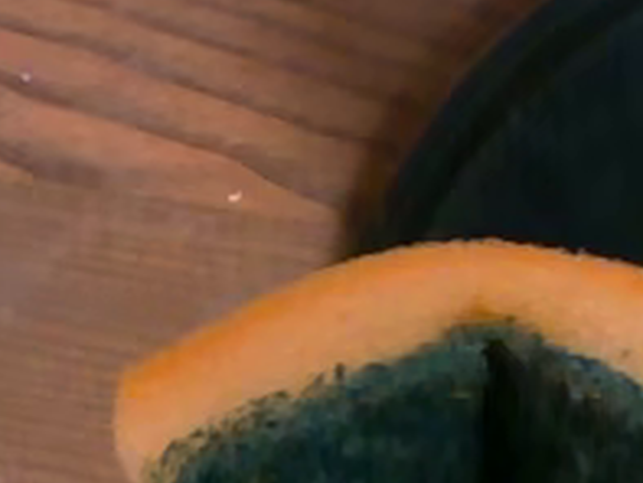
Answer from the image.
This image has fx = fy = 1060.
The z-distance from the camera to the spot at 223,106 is 303 millimeters.
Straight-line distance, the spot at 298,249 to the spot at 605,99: 99 millimeters.
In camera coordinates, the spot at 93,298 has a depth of 293 millimeters.
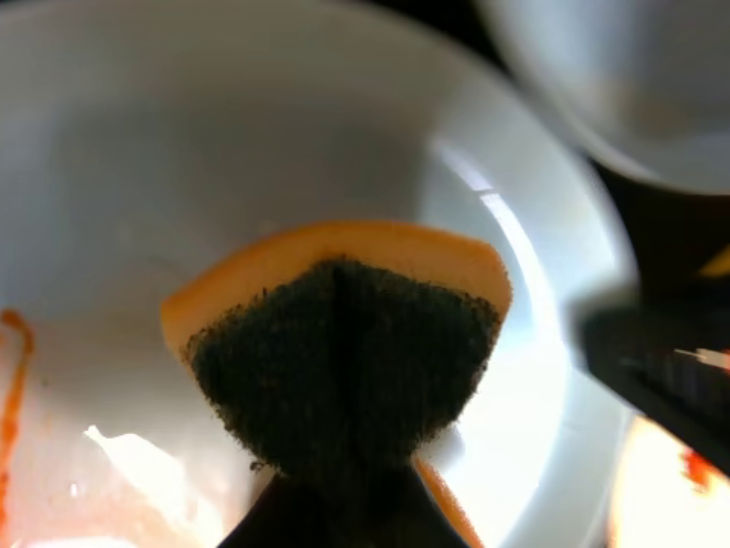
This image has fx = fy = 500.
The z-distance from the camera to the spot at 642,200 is 135 millimeters.
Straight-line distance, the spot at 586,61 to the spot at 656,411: 78 millimeters.
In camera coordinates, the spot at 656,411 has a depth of 107 millimeters.
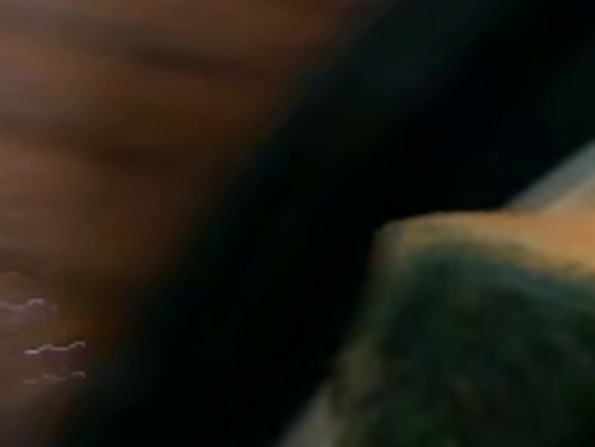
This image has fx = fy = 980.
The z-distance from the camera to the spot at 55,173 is 101 millimeters.
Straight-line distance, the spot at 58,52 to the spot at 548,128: 49 millimeters.
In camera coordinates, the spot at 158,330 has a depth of 102 millimeters.
